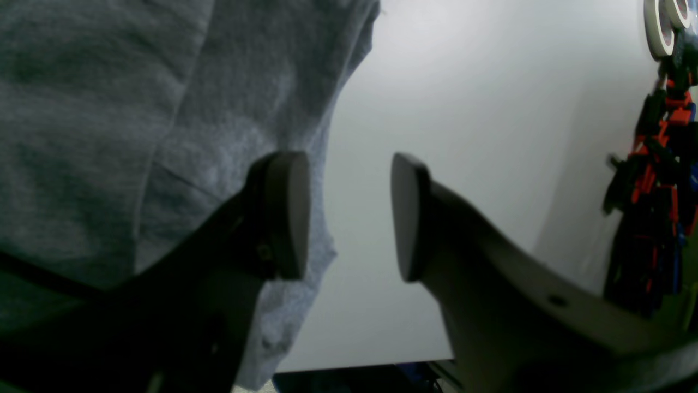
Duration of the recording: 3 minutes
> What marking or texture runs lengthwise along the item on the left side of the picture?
A raised seam or fold line
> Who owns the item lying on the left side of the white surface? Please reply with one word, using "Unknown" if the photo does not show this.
Unknown
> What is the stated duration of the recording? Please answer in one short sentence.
The stated duration of the recording is 3 minutes.
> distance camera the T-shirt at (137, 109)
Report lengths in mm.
146mm
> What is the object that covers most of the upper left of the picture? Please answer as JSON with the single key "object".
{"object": "grey cloth"}
